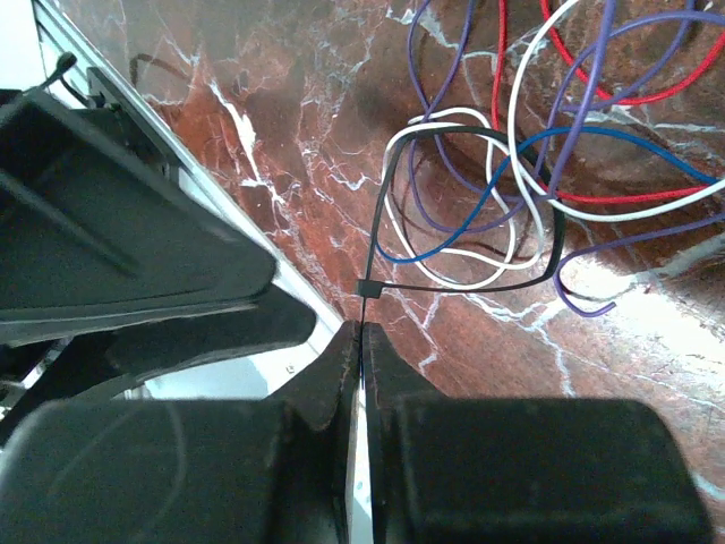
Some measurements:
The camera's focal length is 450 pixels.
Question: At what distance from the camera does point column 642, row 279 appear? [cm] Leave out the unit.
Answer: 15.1

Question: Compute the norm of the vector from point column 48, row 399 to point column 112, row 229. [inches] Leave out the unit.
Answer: 3.3

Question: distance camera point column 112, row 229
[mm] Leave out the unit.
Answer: 113

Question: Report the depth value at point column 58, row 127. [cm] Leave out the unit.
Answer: 11.6

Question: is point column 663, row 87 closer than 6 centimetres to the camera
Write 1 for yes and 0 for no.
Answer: 0

